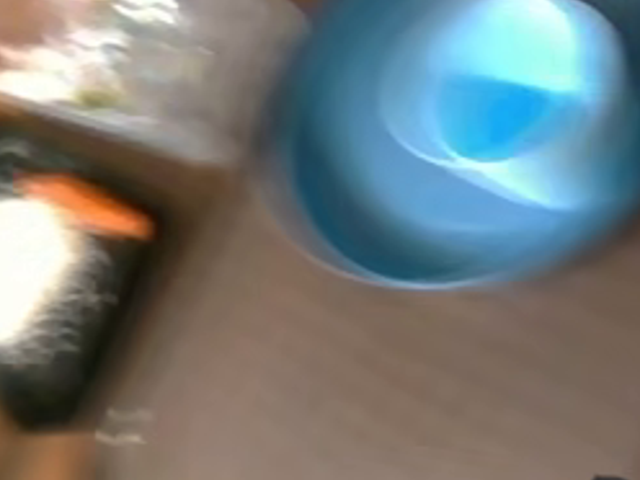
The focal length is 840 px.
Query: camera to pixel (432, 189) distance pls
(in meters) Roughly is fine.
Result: Estimated at 0.45 meters.
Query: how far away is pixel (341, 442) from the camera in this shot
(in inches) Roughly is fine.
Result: I'd estimate 17 inches.
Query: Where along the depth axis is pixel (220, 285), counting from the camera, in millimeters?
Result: Pixel (220, 285) sits about 515 millimeters away.
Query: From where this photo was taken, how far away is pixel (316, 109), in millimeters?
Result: That's 474 millimeters.
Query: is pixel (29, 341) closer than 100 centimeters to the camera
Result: yes
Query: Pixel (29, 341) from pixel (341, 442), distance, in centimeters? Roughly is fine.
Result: Around 28 centimeters, point to point.
